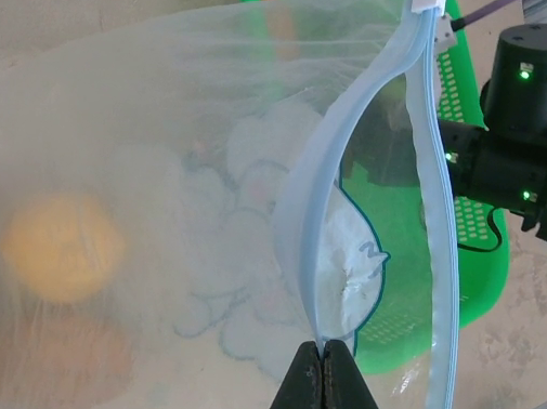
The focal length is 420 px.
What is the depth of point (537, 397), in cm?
64.2
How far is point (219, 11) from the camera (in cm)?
35.8
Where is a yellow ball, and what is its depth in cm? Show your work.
Pixel: (63, 247)
Edges: (32, 201), (94, 293)
Apparent size = √((94 - 32)² + (293 - 201)²) = 111 px
Real size ≈ 7.7 cm
Depth = focal length × real size / apparent size = 420 × 7.7 / 111 = 29.1 cm
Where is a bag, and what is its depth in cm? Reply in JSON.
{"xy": [179, 234], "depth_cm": 33.7}
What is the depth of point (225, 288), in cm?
34.6
